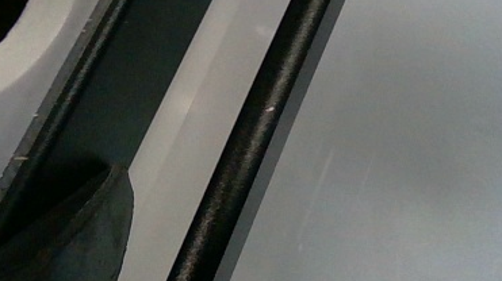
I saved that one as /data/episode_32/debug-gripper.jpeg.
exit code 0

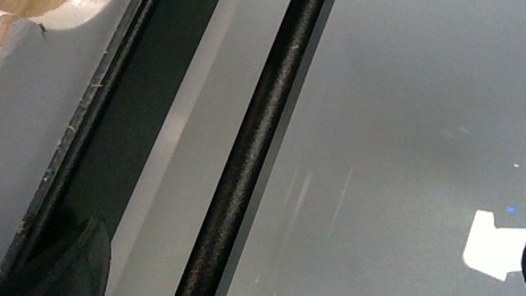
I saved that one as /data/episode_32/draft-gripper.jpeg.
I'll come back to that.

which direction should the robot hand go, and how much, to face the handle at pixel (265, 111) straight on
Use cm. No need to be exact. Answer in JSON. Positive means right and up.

{"right_cm": -1, "up_cm": 2}

